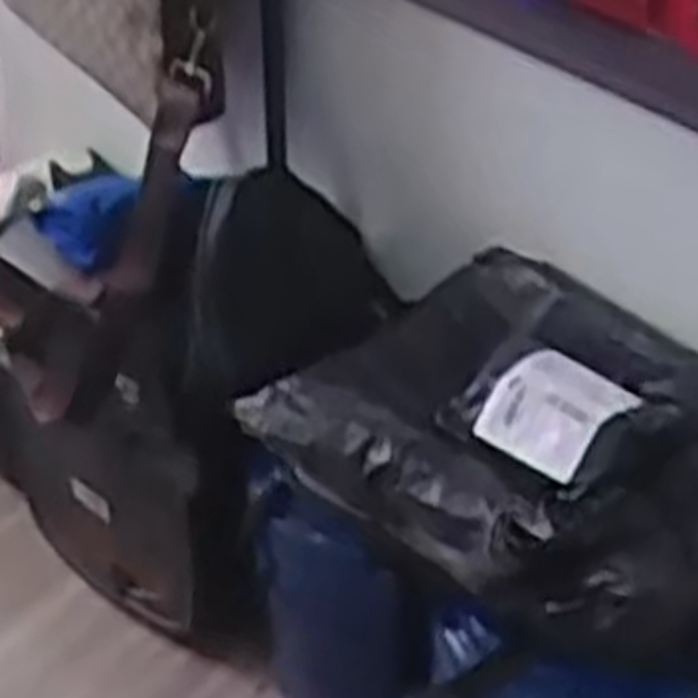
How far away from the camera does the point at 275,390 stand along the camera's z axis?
3.868 ft

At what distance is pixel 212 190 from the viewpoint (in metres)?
1.304

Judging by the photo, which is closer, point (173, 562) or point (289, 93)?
point (289, 93)

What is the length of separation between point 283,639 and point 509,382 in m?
0.473

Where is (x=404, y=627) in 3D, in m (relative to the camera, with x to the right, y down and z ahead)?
(0.054, 0.271, 1.373)

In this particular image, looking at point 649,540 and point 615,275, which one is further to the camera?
point 615,275

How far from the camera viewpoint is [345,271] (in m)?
1.427

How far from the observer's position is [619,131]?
1151 mm

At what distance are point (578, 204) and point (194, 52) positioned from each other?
35.5 centimetres

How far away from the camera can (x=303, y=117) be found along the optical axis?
1351 mm

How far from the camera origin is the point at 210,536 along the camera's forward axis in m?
1.505

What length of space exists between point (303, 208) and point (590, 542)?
1.653 feet

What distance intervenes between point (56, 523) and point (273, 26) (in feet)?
2.396

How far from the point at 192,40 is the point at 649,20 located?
39.5 centimetres

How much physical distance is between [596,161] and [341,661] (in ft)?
1.971

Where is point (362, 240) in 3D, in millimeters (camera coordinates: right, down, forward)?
(15, -109, 1434)

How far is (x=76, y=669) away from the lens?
5.276 feet

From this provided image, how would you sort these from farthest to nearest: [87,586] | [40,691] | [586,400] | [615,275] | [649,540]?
1. [87,586]
2. [40,691]
3. [615,275]
4. [586,400]
5. [649,540]

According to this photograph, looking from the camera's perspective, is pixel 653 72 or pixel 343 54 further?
pixel 343 54

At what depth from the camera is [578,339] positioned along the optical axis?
1.305 meters

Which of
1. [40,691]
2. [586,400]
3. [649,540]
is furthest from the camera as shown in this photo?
[40,691]

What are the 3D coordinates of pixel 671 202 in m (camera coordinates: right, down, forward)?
(0.269, -0.123, 1.171)

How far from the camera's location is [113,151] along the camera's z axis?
1.636 meters
